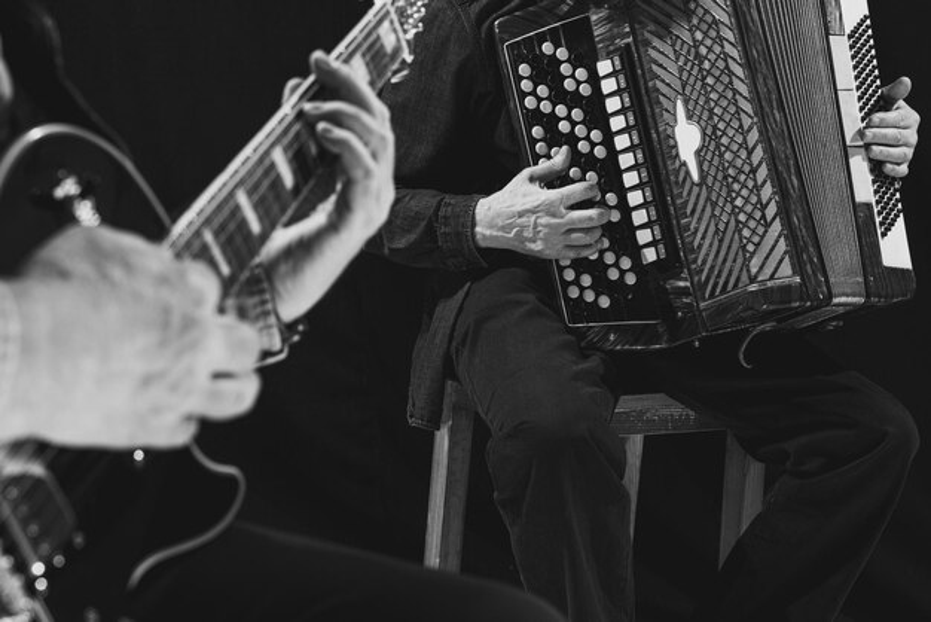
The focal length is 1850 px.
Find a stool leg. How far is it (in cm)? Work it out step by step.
Pixel: (448, 488)
Edges: (440, 569), (448, 389)
Size in pixels = sqrt((448 - 440)**2 + (569 - 389)**2) = 180 px
Real size ~ 23.0 cm
Distance from the camera = focal length * real size / size in pixels = 1850 * 23.0 / 180 = 236.4 cm
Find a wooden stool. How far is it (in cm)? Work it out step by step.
Pixel: (620, 423)
Edges: (430, 479), (757, 462)
Size in pixels = sqrt((757 - 430)**2 + (479 - 462)**2) = 327 px
Real size ~ 42.1 cm
Distance from the camera = focal length * real size / size in pixels = 1850 * 42.1 / 327 = 238.2 cm
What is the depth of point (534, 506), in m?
2.124
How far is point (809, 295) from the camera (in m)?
2.179
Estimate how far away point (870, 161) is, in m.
2.286
